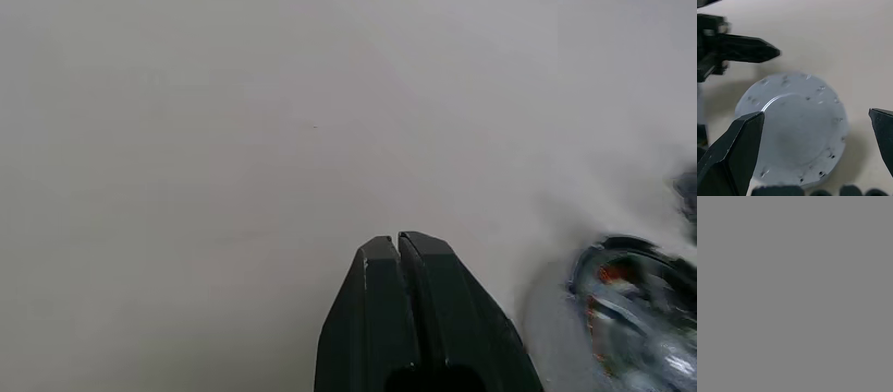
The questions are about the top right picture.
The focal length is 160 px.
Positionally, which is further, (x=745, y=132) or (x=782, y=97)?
(x=782, y=97)

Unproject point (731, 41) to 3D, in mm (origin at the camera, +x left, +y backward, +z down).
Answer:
(73, -188, -66)

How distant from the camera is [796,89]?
0.128m

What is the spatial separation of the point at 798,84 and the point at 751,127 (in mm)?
62

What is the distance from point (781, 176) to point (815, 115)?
0.048 metres

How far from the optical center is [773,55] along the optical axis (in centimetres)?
20.6

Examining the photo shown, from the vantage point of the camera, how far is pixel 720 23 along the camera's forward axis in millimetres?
183

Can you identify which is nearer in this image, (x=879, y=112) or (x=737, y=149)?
(x=737, y=149)

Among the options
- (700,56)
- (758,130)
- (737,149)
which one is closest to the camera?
(737,149)

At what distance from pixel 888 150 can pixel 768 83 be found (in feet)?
0.300

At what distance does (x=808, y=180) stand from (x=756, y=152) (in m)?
0.053

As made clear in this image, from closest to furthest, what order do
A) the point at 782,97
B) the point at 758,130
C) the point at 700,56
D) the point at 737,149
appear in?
the point at 737,149 → the point at 758,130 → the point at 782,97 → the point at 700,56

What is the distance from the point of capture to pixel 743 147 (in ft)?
0.224

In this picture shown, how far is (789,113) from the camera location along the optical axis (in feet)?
0.403

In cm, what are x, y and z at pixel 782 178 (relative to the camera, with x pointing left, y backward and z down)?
(0.8, -10.6, 5.2)

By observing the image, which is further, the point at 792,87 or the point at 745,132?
the point at 792,87

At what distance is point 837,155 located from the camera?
0.121m

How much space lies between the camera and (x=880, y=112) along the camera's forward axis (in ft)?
0.295

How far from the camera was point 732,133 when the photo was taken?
0.226ft

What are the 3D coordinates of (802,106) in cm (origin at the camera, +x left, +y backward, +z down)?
(-0.6, -12.5, 0.6)

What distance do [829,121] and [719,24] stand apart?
0.529 feet

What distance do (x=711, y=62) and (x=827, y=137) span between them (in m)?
0.154

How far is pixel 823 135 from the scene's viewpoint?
12.3cm
